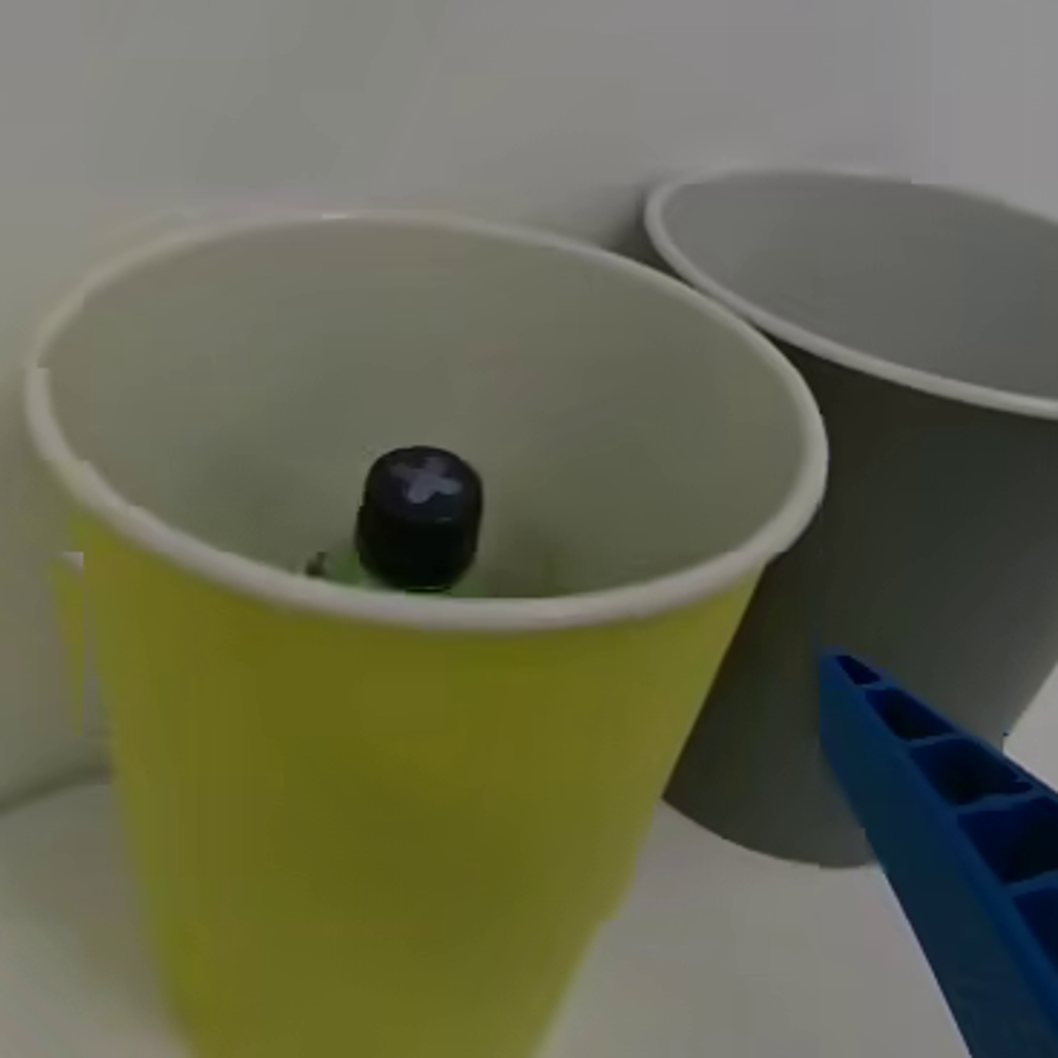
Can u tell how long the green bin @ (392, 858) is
Best guess, 0.254 m.
